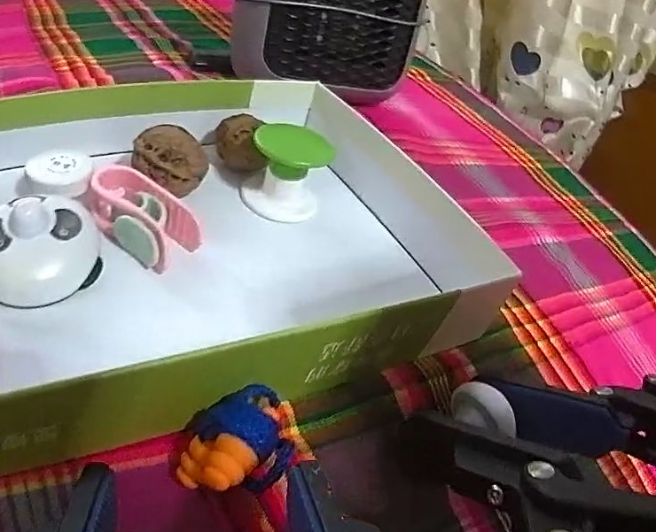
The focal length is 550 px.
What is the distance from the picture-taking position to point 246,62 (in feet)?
1.007

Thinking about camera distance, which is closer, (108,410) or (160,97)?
(108,410)

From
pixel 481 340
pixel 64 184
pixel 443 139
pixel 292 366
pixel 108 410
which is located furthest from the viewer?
pixel 443 139

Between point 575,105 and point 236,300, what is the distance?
2.558 feet

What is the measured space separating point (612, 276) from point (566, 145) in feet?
2.055

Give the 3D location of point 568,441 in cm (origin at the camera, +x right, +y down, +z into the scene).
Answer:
(7.9, 5.2, 15.6)

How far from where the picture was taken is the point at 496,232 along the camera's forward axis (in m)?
0.282

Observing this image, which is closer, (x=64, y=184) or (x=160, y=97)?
(x=64, y=184)

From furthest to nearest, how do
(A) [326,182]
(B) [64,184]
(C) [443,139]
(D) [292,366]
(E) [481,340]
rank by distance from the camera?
(C) [443,139], (A) [326,182], (E) [481,340], (B) [64,184], (D) [292,366]

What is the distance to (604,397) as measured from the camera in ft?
0.503

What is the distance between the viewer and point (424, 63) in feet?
1.664

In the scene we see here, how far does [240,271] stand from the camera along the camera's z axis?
0.198 meters

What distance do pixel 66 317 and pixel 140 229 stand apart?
0.040 meters

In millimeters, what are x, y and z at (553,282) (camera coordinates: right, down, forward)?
(118, 5, 267)

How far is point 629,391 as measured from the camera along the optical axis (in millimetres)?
154

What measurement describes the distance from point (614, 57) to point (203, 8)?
0.662 meters

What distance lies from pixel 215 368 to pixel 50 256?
2.79 inches

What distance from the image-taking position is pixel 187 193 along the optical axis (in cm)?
22.0

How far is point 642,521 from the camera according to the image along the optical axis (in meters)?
0.094

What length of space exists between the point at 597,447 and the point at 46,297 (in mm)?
179

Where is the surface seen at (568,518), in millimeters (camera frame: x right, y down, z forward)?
(55, 51, 102)

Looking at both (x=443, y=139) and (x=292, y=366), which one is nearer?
(x=292, y=366)

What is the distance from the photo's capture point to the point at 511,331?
8.82 inches
